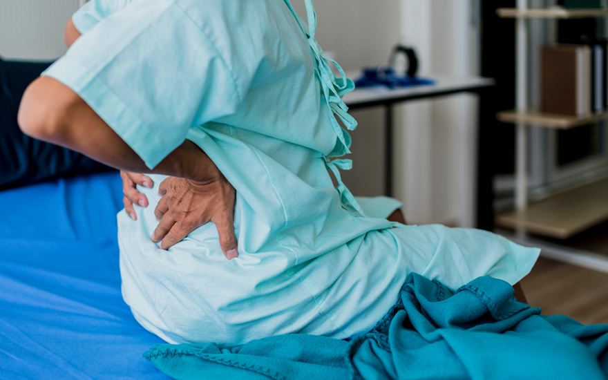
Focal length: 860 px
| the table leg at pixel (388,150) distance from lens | 3.50 metres |
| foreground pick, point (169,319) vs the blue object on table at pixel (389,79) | Point (169,319) |
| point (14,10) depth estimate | 2.37 metres |
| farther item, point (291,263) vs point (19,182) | Point (19,182) |
